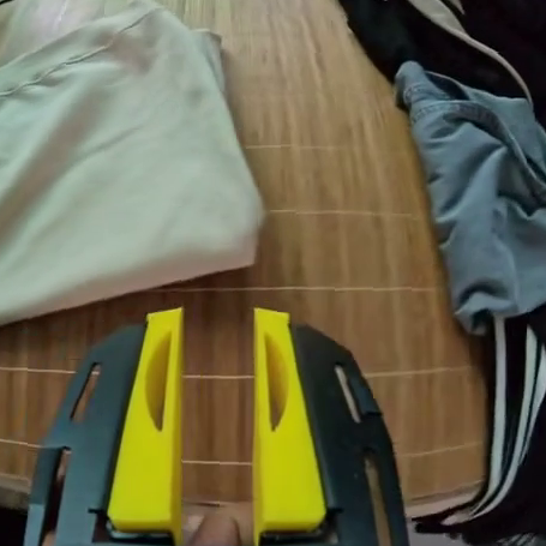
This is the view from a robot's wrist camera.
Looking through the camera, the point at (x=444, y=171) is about 27.8 centimeters away.
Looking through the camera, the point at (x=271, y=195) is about 29.0 centimeters away.
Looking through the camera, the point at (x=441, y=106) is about 28.3 centimeters away.
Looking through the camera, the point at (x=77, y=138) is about 28.1 centimeters away.
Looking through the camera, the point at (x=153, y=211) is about 25.8 centimeters away.
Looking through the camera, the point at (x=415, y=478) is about 22.9 centimeters away.
